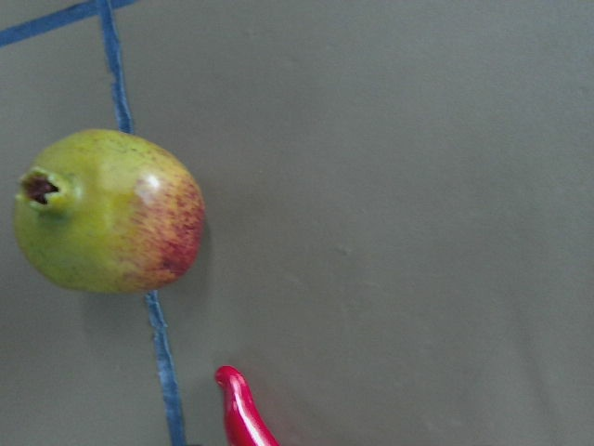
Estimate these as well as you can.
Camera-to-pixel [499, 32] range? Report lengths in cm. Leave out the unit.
21
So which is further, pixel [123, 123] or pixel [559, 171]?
pixel [123, 123]
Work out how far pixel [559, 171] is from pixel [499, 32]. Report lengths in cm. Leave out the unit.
7
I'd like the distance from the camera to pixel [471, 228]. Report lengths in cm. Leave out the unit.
21
